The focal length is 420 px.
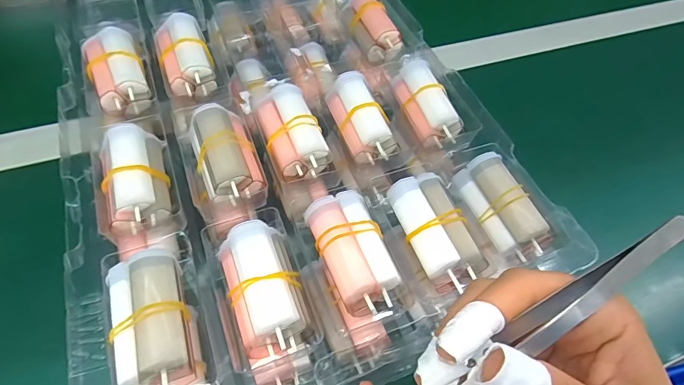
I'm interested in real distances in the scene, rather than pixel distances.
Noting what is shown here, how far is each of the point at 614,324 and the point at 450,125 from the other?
0.17 metres

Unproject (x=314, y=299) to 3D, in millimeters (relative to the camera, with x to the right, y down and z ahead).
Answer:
(-17, 66, 258)

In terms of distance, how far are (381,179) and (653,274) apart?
0.684 feet

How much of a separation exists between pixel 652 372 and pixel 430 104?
7.86 inches

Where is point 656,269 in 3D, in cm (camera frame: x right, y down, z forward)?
(22.9, 5.6, 30.5)

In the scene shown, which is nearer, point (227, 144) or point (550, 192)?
point (227, 144)

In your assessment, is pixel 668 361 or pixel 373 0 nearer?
pixel 668 361

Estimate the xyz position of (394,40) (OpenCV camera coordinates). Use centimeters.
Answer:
(4.3, -12.4, 34.4)

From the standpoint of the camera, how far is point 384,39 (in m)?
0.34

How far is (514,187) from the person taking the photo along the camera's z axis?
256 mm

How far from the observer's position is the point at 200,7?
0.40 meters

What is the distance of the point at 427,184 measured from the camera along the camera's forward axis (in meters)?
0.26

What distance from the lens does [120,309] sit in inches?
8.25

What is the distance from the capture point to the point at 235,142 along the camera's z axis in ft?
0.88

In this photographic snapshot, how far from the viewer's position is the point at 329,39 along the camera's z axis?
0.41 m

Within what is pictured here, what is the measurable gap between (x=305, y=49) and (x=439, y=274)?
9.32 inches

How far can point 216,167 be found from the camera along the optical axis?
25.2cm

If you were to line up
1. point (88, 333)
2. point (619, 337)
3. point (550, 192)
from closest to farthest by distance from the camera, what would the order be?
point (619, 337) < point (88, 333) < point (550, 192)

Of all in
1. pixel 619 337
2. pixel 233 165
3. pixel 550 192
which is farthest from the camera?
pixel 550 192

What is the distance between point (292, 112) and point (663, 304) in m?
0.29

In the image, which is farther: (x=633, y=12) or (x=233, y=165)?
(x=633, y=12)

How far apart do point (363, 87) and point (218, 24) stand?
18.5cm

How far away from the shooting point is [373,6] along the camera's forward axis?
0.35m
